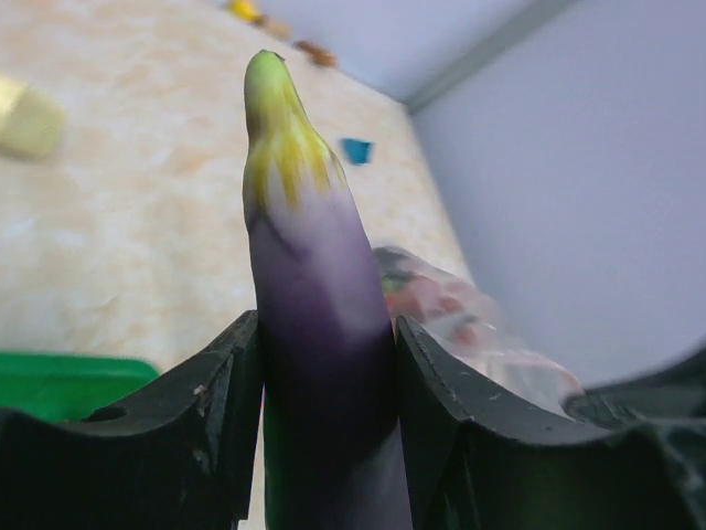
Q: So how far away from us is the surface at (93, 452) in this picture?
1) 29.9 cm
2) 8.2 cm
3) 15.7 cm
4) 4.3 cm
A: 4
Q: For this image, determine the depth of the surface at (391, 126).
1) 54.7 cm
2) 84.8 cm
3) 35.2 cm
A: 2
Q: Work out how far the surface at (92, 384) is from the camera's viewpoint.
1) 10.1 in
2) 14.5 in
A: 1
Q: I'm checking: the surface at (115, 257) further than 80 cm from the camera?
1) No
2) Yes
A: 1
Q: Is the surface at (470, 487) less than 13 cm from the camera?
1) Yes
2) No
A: 1
